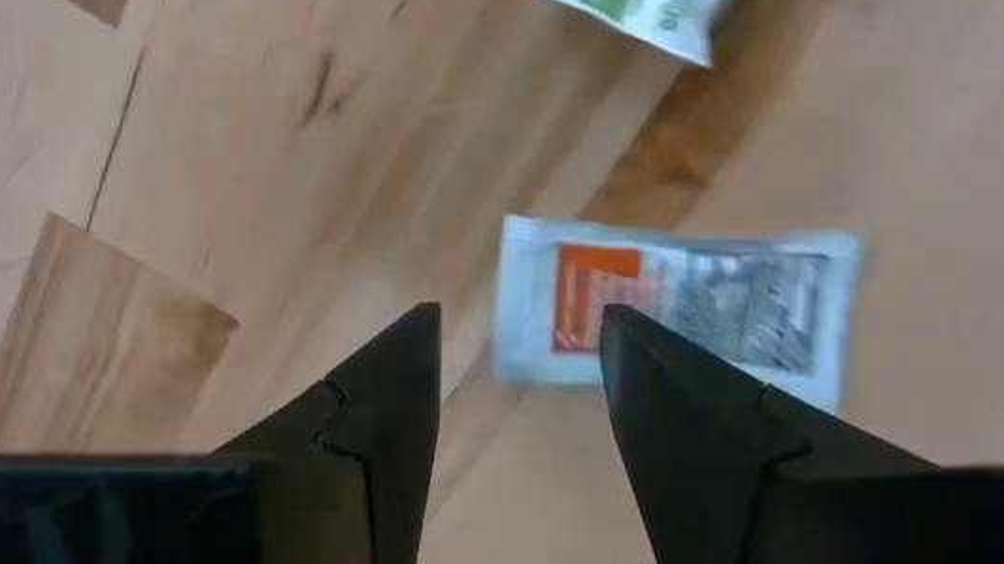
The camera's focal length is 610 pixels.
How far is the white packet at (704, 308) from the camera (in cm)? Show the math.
Physical size ≈ 6.7 cm
Edge pixels: (496, 289), (846, 322)
Apparent size = sqrt((846 - 496)^2 + (322 - 289)^2) = 352 px
Distance = focal length * physical size / apparent size = 610 * 6.7 / 352 = 11.6 cm
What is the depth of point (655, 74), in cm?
10.6
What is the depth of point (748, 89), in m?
0.106
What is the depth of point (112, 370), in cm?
12.9
